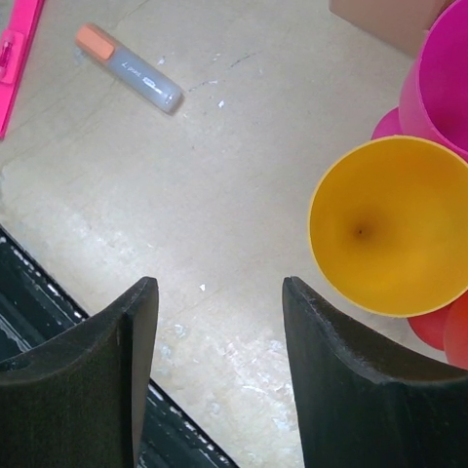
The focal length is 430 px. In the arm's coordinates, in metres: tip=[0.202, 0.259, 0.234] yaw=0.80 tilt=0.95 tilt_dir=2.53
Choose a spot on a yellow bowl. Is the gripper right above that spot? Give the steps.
Yellow bowl: at (401, 224)
Spot straight below the gripper: (277, 268)
Offset right in the picture ≈ 0.087 m
Offset up in the picture ≈ 0.031 m
Picture right, in the arm's axes = (cos(yaw), sin(yaw)) = (cos(0.80), sin(0.80)) = (0.697, 0.717)
Picture up, in the arm's axes = (-sin(yaw), cos(yaw)) = (-0.717, 0.697)
Move = offset right × picture right + offset up × picture up = 0.087 × (0.697, 0.717) + 0.031 × (-0.717, 0.697) = (0.038, 0.084) m
New position = tip + move = (0.202, 0.259) + (0.038, 0.084) = (0.240, 0.343) m
Distance to move = √(0.038² + 0.084²) = 0.092 m
Lined up (within 0.02 m)? 0.092 ≥ 0.02, so no
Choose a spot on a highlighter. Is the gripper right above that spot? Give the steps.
Highlighter: at (102, 48)
Spot straight below the gripper: (277, 268)
Offset right in the picture ≈ -0.155 m
Offset up in the picture ≈ 0.200 m
Picture right, in the arm's axes = (cos(yaw), sin(yaw)) = (cos(0.80), sin(0.80)) = (0.697, 0.717)
Picture up, in the arm's axes = (-sin(yaw), cos(yaw)) = (-0.717, 0.697)
Move = offset right × picture right + offset up × picture up = -0.155 × (0.697, 0.717) + 0.200 × (-0.717, 0.697) = (-0.251, 0.028) m
New position = tip + move = (0.202, 0.259) + (-0.251, 0.028) = (-0.049, 0.287) m
Distance to move = √((-0.251)² + 0.028²) = 0.253 m
Lined up (within 0.02 m)? 0.253 ≥ 0.02, so no
